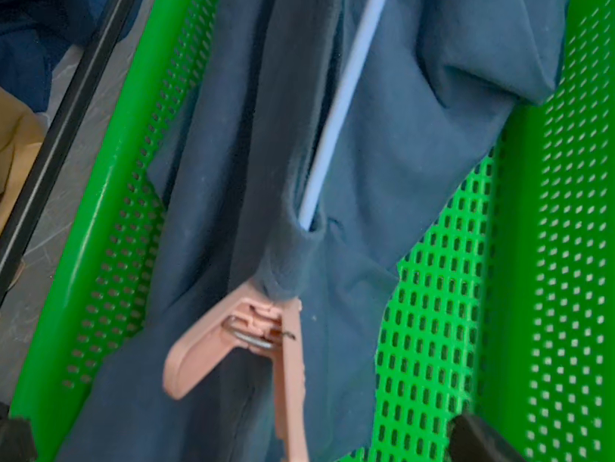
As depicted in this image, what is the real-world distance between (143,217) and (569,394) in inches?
8.82

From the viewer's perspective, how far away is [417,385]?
11.95 inches

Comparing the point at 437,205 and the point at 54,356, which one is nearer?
the point at 54,356

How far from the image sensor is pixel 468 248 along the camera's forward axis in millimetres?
322

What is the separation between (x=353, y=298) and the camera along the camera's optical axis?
282 mm

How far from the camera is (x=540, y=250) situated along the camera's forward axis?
0.961 feet

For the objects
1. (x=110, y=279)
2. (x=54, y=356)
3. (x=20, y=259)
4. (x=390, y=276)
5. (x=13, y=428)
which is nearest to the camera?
(x=13, y=428)

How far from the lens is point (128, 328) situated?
0.29 metres

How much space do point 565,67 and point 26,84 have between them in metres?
0.41

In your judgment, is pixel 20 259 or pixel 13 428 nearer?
pixel 13 428

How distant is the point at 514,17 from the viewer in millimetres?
254

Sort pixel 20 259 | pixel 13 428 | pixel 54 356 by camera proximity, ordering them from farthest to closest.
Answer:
pixel 20 259
pixel 54 356
pixel 13 428

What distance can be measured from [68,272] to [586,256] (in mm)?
249

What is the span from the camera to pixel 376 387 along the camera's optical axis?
30.8 cm

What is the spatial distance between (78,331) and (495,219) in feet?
0.80

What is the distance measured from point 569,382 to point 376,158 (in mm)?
126

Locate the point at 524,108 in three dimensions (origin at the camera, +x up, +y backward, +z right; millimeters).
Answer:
(73, -327, 133)

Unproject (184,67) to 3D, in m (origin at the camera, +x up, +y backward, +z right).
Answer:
(0.099, -0.309, -0.080)

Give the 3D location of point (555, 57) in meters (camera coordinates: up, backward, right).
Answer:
(0.091, -0.288, 0.135)

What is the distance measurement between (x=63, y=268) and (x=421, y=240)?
20.7cm

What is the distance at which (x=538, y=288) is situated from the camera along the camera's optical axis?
28.8cm

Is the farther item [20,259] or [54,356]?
[20,259]

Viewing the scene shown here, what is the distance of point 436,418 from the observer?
0.30m
